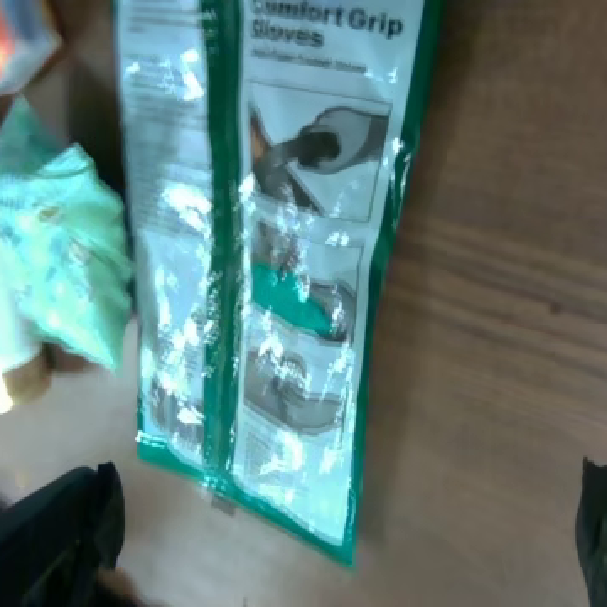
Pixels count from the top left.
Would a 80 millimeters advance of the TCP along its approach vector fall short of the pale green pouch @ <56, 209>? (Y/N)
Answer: Y
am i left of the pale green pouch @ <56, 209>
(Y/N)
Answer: N
